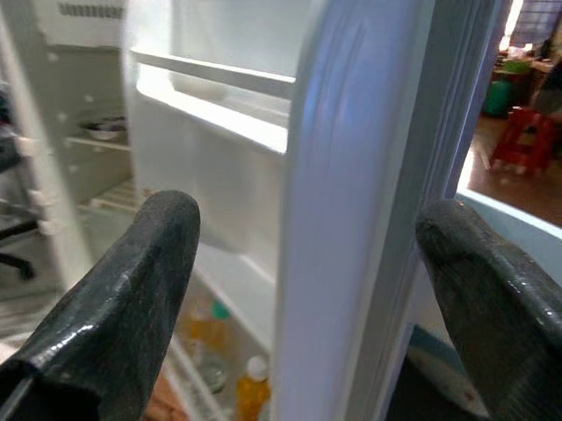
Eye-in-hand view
Seen from the camera, point (361, 346) lies at a depth of 308 millimetres.
Seen from the camera, point (511, 328) lies at a depth of 64 millimetres.
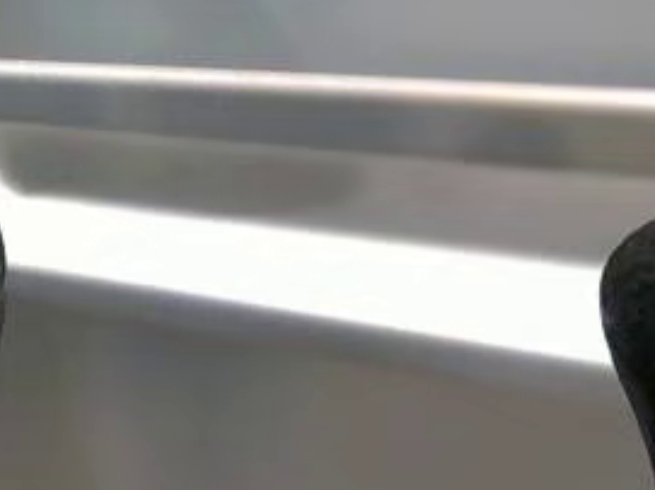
Seen from the camera, point (18, 22) lies at a depth of 257 millimetres.
Seen from the camera, point (286, 295) lies at a depth of 184 millimetres.
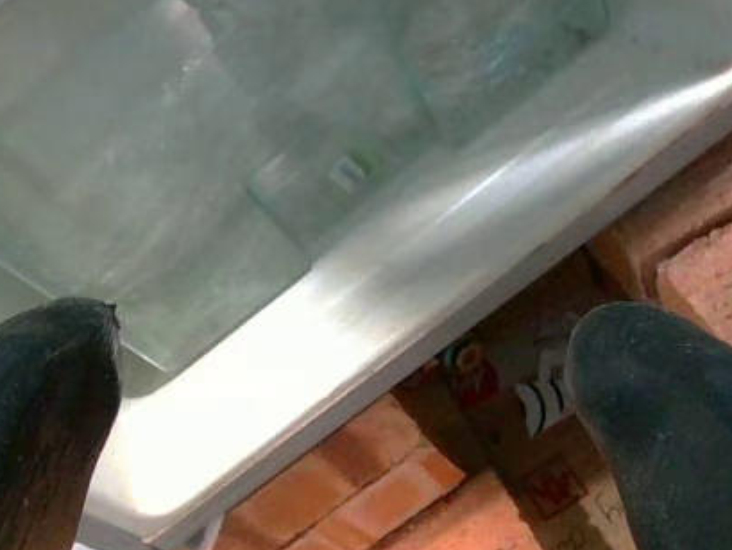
Seen from the camera, point (595, 43) lies at a depth of 427 millimetres.
Seen from the camera, point (292, 201) lies at a depth of 413 millimetres.
